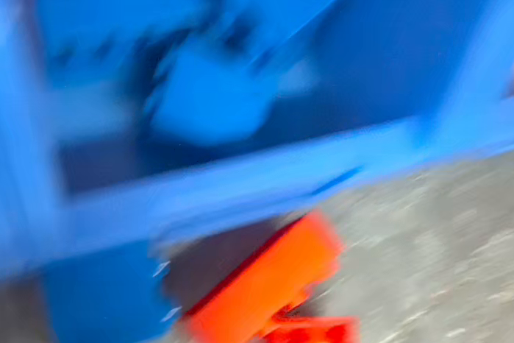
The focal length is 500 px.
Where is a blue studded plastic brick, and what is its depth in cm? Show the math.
Location: (211, 102)
Edge pixels: (155, 78), (265, 121)
Span in pixels = sqrt((265 - 155)^2 + (121 - 78)^2) = 118 px
Real span: about 4.4 cm
Distance from the camera = focal length * real span / span in pixels = 500 * 4.4 / 118 = 18.6 cm
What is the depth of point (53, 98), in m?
0.21
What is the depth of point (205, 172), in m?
0.16
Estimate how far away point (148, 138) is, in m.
0.21
